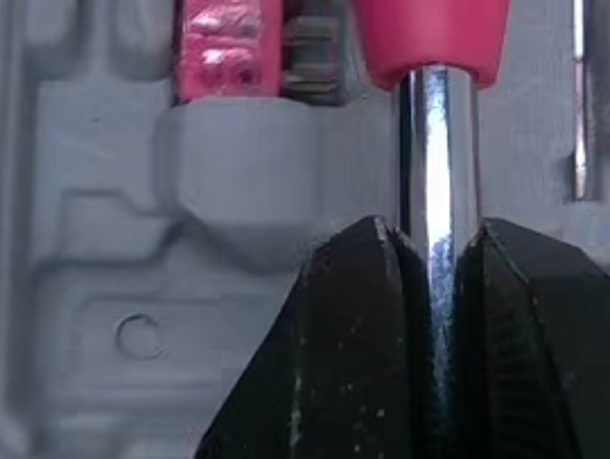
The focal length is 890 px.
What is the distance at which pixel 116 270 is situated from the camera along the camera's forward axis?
14.6 cm

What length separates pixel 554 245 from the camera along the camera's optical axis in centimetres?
8.8

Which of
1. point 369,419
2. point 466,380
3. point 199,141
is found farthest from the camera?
point 199,141

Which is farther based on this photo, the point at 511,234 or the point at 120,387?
the point at 120,387

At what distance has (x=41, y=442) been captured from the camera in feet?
0.45

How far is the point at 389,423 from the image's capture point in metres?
0.06

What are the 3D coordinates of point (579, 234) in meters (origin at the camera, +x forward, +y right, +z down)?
(0.146, 0.046, 0.001)

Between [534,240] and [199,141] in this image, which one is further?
[199,141]

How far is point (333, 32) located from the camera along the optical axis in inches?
5.78

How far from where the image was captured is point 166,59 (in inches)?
5.66

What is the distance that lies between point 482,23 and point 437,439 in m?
0.05

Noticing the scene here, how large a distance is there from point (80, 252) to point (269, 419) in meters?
0.08

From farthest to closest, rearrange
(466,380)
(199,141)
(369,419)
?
(199,141), (466,380), (369,419)

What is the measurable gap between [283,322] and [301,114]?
0.07 metres

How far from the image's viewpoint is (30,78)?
0.471 ft

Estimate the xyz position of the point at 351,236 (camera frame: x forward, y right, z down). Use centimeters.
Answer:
(9.0, 0.5, 0.1)

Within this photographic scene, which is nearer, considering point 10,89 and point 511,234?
point 511,234

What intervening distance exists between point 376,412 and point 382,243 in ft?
0.09

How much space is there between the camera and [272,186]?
139mm

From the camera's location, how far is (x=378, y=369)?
0.07 m

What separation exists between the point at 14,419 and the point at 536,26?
0.10 m

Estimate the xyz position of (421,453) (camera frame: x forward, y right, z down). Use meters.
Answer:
(0.087, 0.012, 0.022)

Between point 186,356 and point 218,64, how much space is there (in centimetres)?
4.7
